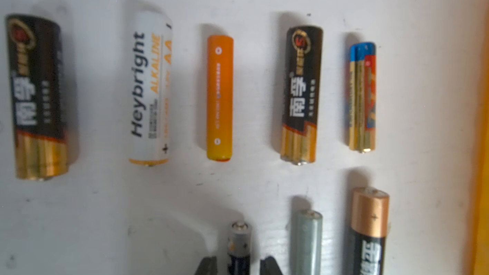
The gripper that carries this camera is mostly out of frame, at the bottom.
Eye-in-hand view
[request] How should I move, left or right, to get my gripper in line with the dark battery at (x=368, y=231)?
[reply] right
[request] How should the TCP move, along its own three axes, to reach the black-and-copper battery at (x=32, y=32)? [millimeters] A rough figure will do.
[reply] left: 64, up: 82 and forward: 15
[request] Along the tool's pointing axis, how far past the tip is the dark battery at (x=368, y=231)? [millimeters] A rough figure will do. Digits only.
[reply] 7
